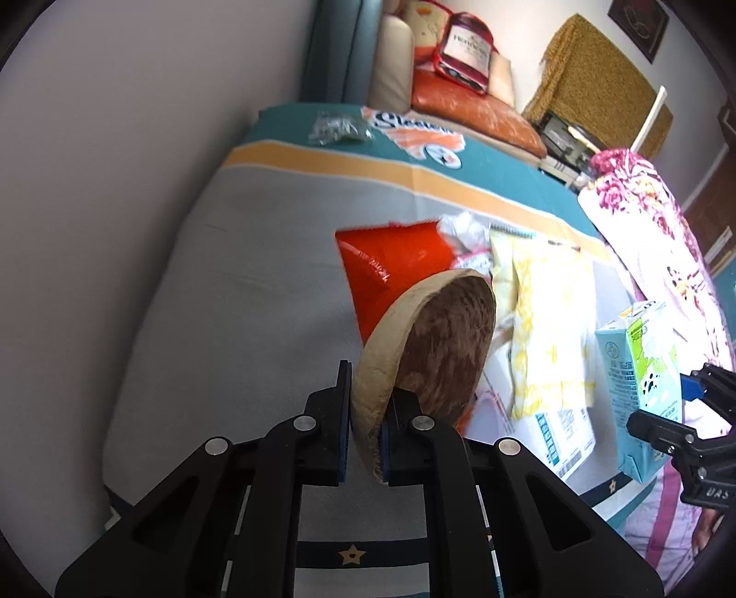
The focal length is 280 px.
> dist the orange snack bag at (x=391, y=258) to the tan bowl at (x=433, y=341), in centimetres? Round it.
5 centimetres
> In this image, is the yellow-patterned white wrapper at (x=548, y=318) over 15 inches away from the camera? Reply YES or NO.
NO
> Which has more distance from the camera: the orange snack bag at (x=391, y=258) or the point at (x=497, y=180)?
the point at (x=497, y=180)
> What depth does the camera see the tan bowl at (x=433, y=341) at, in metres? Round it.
0.14 metres
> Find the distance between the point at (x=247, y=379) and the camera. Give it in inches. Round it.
6 inches
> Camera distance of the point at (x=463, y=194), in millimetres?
310 millimetres
